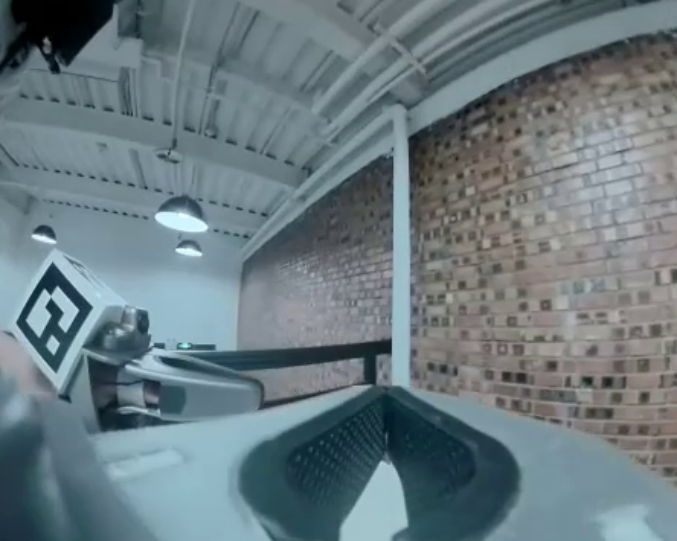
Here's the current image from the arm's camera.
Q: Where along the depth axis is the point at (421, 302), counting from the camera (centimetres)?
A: ~116.1 centimeters
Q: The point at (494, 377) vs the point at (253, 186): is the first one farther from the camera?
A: nope
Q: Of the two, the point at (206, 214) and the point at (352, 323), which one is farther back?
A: the point at (206, 214)
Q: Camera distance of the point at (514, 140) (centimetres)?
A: ~79.7 centimeters
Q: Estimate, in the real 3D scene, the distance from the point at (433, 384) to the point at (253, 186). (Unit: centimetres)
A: ~319.9 centimeters
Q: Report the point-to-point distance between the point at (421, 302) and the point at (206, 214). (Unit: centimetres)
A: ~368.1 centimeters
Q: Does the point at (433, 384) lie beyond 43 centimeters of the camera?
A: yep
